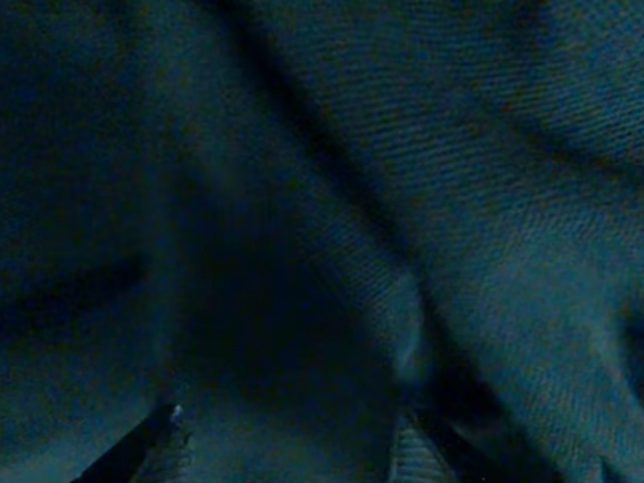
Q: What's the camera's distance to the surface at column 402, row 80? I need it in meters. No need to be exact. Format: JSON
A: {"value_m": 0.10}
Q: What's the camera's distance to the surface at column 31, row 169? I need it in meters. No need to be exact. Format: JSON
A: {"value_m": 0.10}
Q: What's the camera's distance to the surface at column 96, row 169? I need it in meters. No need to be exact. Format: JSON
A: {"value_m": 0.10}
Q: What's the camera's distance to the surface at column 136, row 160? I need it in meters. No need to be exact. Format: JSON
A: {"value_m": 0.10}
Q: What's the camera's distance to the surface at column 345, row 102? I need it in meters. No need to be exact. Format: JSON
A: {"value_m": 0.09}
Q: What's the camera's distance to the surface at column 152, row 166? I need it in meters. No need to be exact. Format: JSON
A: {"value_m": 0.10}
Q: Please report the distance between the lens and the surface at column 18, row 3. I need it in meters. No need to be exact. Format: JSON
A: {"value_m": 0.09}
